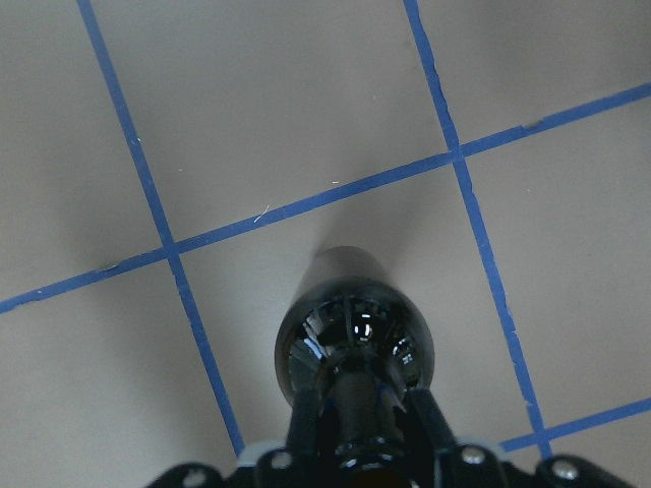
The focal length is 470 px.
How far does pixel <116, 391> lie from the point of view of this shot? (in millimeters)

Pixel <116, 391> sits about 394 mm away.

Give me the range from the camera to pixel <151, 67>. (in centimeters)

Approximately 37.0 cm.

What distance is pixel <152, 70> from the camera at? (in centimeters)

About 37.0 cm from the camera.

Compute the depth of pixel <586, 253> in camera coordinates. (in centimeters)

It's roughly 36.6 cm from the lens.

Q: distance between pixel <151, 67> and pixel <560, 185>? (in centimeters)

About 33.3 cm apart.

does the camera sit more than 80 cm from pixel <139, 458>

nope

